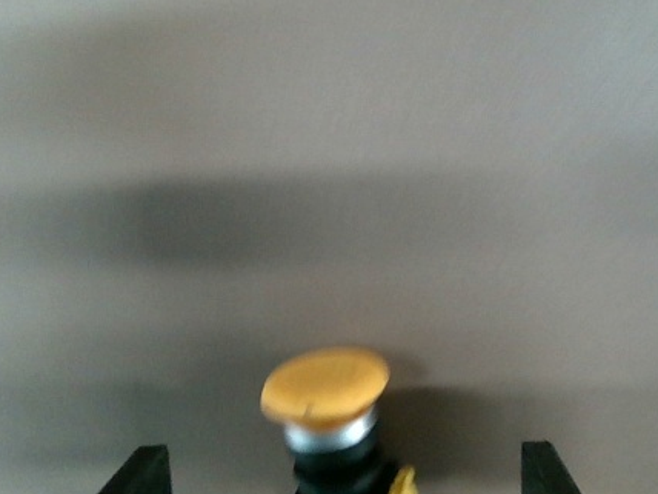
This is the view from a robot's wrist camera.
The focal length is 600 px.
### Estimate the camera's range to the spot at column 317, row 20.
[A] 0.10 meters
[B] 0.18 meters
B

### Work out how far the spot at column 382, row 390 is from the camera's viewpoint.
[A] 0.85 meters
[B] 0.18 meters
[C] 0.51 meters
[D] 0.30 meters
B

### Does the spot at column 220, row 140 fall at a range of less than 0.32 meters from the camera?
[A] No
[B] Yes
B

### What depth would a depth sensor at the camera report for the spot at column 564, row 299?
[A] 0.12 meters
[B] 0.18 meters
B

